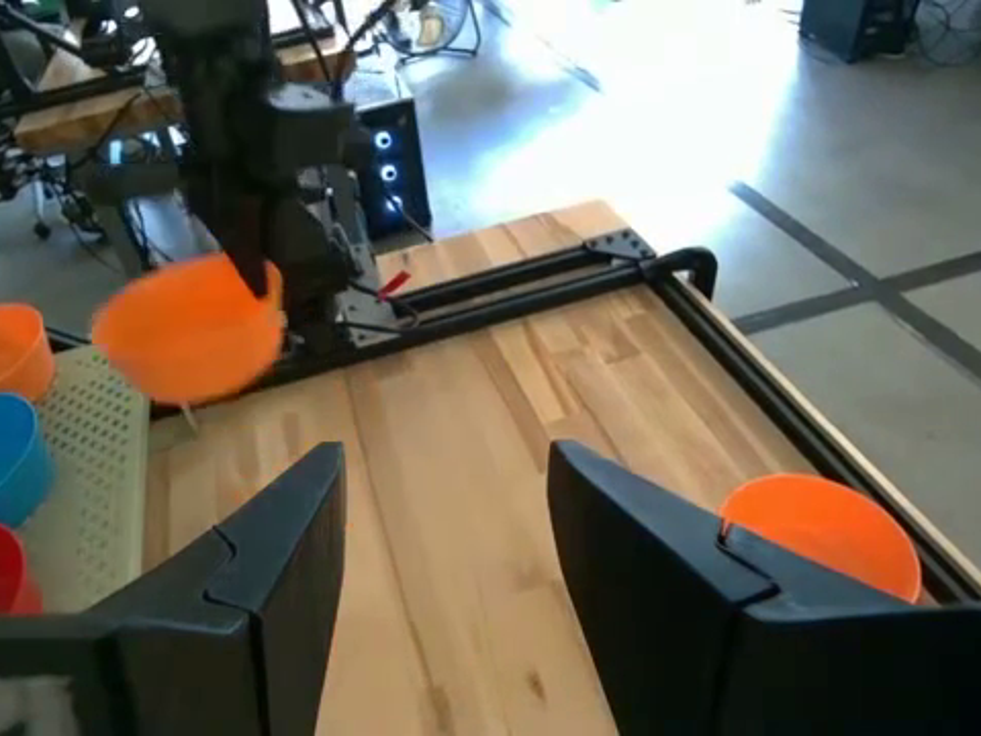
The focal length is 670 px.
**Pushed sideways the long way to the frame's border, which border does the pale perforated rack near 82,532 hit, right or left?**
right

**Starting at the middle of the photo, does the path to the orange bowl near 191,303 head away from or towards the left border?**
towards

